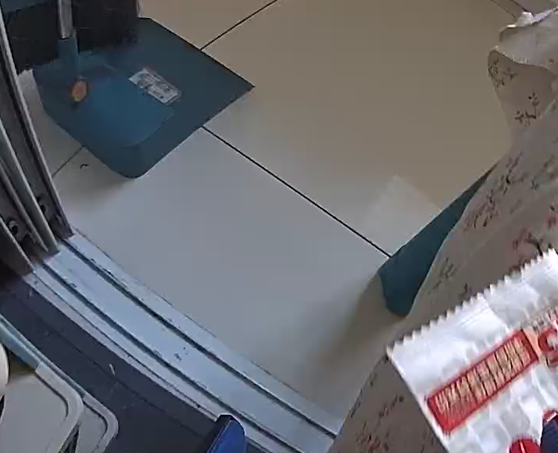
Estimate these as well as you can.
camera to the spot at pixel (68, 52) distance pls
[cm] 48.9 centimetres
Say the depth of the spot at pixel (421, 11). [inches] 35.9 inches
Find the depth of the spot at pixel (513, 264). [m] 0.156 metres
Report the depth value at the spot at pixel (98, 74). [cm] 57.9 centimetres
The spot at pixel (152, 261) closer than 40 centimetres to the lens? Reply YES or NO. NO
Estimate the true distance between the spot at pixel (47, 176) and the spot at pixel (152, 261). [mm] 173 millimetres
